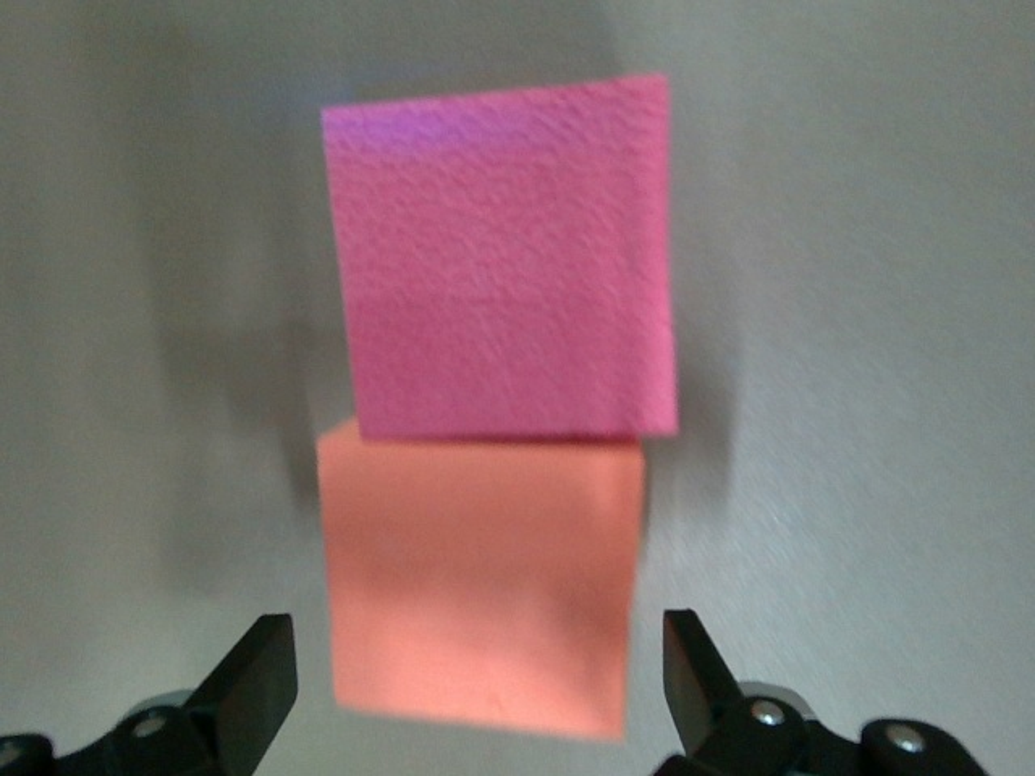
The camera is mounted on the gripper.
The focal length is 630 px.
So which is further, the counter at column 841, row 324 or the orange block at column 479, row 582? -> The farther one is the counter.
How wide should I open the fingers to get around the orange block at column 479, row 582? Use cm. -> The orange block at column 479, row 582: about 6.6 cm.
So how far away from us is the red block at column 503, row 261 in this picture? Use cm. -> Somewhere near 11.2 cm.
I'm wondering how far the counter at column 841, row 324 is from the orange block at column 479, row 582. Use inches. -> 4.3 in or so.
